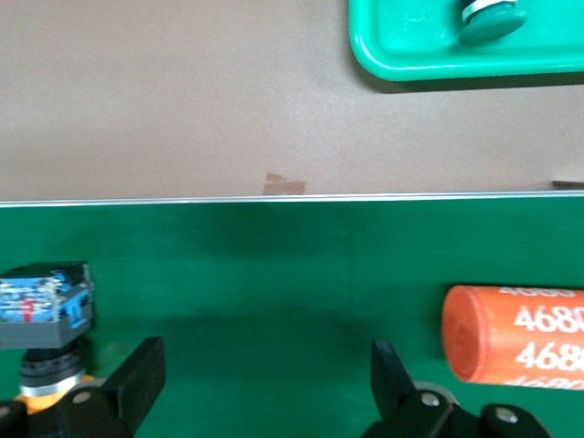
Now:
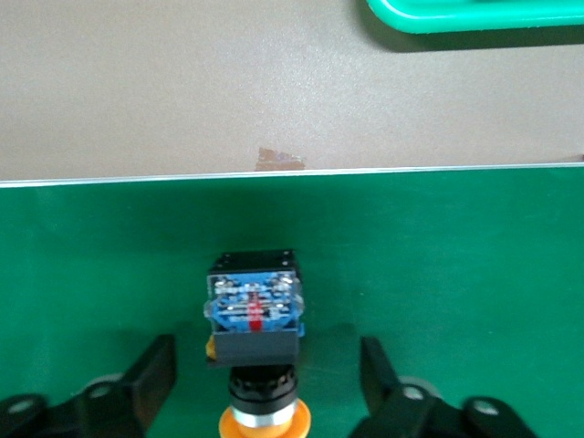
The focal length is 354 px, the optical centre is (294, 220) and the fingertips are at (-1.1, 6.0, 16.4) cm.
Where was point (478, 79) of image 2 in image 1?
[456, 116]
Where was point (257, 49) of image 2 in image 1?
[266, 91]
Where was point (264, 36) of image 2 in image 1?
[272, 80]
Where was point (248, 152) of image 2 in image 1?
[258, 176]
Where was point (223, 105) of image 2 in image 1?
[237, 137]
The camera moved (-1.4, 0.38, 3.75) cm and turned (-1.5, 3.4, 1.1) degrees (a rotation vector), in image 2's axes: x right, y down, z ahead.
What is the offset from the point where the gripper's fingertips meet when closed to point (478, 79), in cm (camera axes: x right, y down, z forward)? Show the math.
Match in image 1: (456, 116)
Lens distortion: small
Without the rotation = (456, 116) rotated by (1.5, -3.4, -1.1) degrees = (430, 106)
Parallax in x = 430 - 478 = -48 px
Pixels from centre = 430 - 294 = 136 px
Depth = (focal length · move right - pixels from centre · move ahead) / parallax = (354 · (-1.4) - 136 · 3.75) / (-48) = (-495.6 - 510) / (-48) = -1005.6 / (-48) = 20.9 cm
Right of the camera ≈ 11.0 cm
Down from the camera ≈ -8.4 cm
From the fingertips = (right, down, depth) - fingertips = (11.0, -8.4, 20.9) - (-1.1, 6.0, 16.4) = (12.1, -14.4, 4.5) cm
If I closed now, would that point be between the fingertips? no
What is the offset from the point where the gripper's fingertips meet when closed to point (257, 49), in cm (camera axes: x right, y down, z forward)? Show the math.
Match in image 1: (266, 91)
Lens distortion: small
Without the rotation = (266, 91) rotated by (1.5, -3.4, -1.1) degrees = (242, 80)
Parallax in y = 80 - 49 = 31 px
Pixels from centre = 80 - 220 = -140 px
Depth = (focal length · move down - pixels from centre · move ahead) / parallax = (354 · 0.38 - (-140) · 3.75) / 31 = (134.52 - (-525)) / 31 = 659.52 / 31 = 21.3 cm
Right of the camera = (x - centre x) · depth / focal length = (257 - 294) · 21.3 / 354 = -2.2 cm
Down from the camera = (y - centre y) · depth / focal length = (49 - 220) · 21.3 / 354 = -10.3 cm
From the fingertips = (right, down, depth) - fingertips = (-2.2, -10.3, 21.3) - (-1.1, 6.0, 16.4) = (-1.1, -16.3, 4.9) cm
If I closed now, would that point be between the fingertips? no
